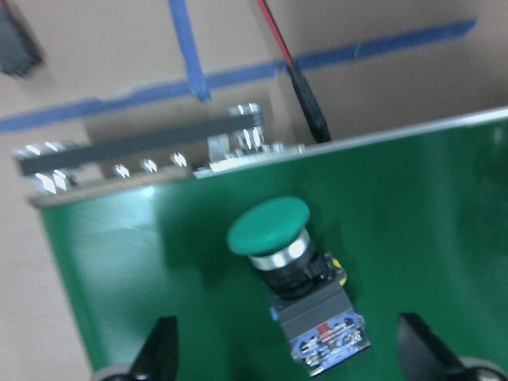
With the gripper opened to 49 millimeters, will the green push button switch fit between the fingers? Yes.
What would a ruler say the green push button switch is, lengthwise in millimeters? 43 millimeters.
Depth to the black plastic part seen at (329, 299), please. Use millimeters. 178 millimeters.
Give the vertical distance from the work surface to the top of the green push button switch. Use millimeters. 84 millimeters.
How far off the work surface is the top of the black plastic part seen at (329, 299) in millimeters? 87 millimeters.
